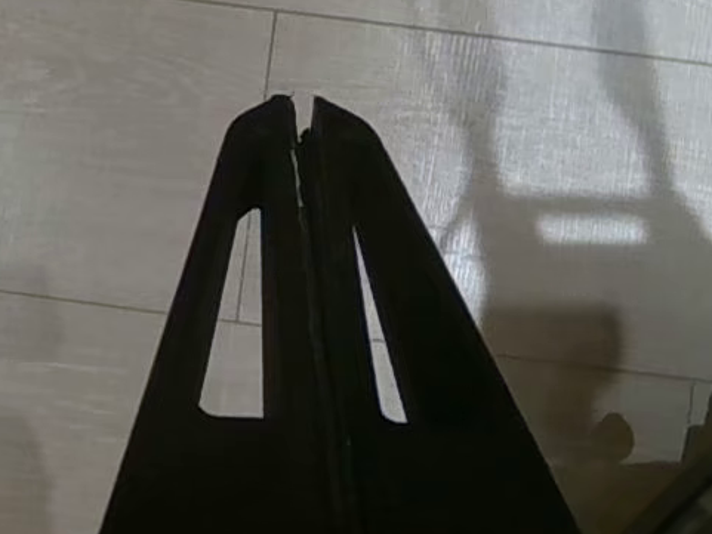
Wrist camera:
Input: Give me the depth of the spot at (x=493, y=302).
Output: Maybe 24.5 inches.
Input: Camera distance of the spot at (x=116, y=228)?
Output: Roughly 23.2 inches.
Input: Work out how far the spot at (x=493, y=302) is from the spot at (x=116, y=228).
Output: It comes to 9.4 inches.
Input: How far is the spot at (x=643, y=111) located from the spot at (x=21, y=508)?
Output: About 18.1 inches.
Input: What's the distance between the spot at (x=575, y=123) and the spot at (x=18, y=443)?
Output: ~15.7 inches
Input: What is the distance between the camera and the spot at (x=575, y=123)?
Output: 24.6 inches.
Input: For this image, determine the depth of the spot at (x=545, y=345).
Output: Maybe 24.7 inches.
